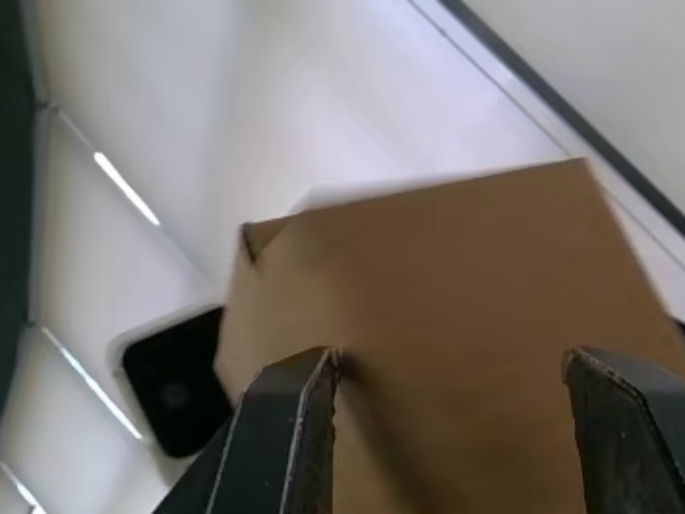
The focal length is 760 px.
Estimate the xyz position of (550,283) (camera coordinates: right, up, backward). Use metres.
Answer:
(0.032, -0.004, -0.114)

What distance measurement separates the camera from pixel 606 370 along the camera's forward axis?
8.2 centimetres

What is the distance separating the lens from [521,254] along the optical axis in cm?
11.5

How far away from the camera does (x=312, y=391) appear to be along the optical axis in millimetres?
81

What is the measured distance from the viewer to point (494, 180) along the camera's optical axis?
0.401 feet

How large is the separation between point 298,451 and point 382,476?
0.035 m

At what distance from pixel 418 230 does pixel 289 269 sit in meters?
0.020

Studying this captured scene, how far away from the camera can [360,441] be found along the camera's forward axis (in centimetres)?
10.3

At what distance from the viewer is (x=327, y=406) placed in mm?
85

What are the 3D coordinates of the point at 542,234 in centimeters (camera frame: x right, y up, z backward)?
(3.2, 0.3, -11.9)

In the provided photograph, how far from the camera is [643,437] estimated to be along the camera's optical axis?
7.1cm

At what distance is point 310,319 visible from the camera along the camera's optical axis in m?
0.110

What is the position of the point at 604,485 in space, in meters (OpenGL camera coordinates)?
(0.029, -0.025, -0.080)

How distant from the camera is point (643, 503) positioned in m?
0.069

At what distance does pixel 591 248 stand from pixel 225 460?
0.247 feet

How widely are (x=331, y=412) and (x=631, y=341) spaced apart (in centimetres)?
5.2
